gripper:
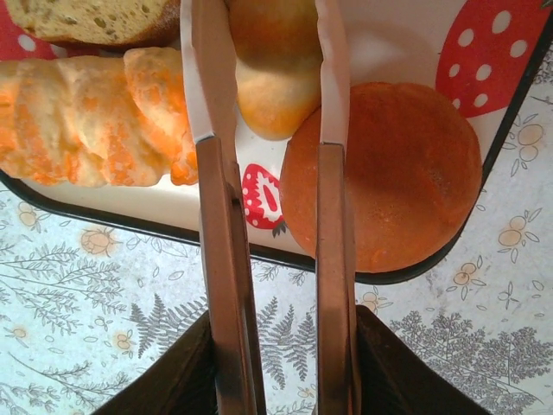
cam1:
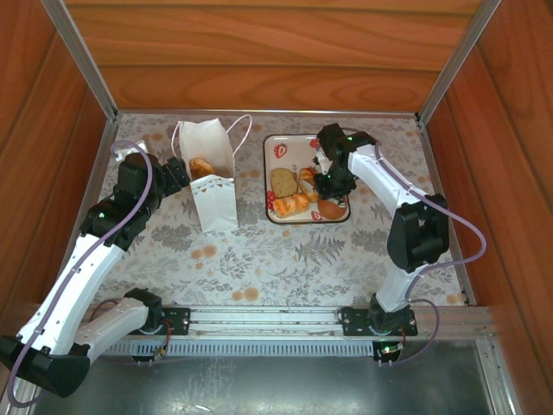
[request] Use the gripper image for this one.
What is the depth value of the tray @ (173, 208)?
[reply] 7.8 in
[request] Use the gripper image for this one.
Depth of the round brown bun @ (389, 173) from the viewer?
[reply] 5.3 in
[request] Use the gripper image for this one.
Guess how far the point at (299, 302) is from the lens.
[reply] 8.8 in
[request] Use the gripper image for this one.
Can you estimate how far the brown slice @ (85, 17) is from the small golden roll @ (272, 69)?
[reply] 3.4 in
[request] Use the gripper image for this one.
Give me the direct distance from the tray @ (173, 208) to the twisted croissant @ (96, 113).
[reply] 2.9 in
